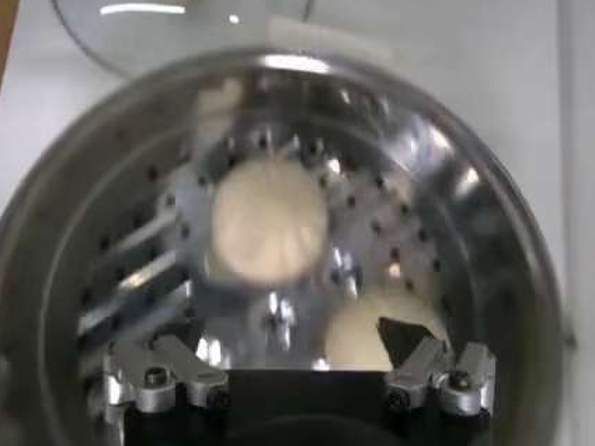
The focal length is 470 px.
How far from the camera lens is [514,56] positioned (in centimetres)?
53.7

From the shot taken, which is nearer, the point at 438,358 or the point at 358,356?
the point at 438,358

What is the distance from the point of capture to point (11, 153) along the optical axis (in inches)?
17.41

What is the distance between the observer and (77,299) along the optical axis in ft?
0.91

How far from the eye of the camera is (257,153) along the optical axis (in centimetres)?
31.2

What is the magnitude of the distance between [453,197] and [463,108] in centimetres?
26.4

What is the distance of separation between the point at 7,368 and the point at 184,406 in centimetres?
13.5

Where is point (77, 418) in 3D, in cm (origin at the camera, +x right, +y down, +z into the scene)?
(-12.9, 11.5, 26.5)

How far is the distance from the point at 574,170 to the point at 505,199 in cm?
31.3

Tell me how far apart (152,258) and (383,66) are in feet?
0.63

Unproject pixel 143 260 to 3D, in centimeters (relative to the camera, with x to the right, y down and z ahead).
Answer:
(-9.8, 2.4, 29.0)

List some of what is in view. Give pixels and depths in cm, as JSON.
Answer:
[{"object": "steamer", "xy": [25, 281], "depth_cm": 24.3}]

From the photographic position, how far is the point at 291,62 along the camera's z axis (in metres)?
0.26

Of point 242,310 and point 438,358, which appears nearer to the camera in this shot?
point 438,358

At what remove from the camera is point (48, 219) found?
0.25 metres

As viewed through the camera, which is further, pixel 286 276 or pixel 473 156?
pixel 286 276

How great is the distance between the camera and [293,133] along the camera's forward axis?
31.7cm

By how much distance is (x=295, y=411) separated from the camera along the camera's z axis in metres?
0.14
